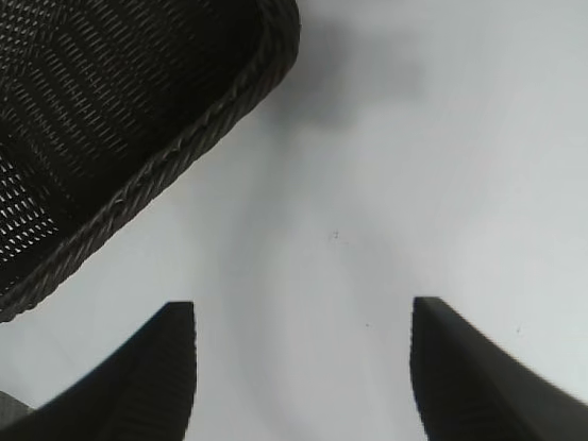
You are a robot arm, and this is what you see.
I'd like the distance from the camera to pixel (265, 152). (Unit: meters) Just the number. 0.328
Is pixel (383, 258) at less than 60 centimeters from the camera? Yes.
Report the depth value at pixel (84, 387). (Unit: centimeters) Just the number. 8.5
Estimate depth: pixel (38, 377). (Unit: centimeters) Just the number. 40.4
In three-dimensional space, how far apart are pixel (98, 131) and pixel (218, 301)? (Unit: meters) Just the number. 0.133
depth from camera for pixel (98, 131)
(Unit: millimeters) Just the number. 346
